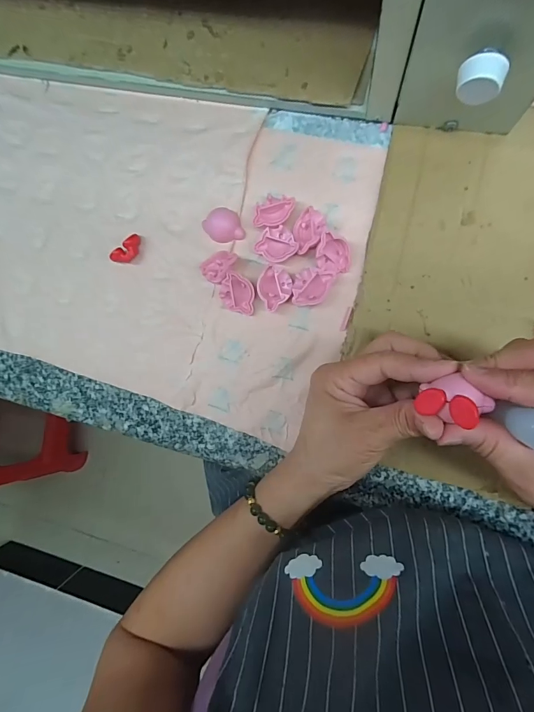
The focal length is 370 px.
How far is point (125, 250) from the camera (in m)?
0.319
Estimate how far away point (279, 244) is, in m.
0.291
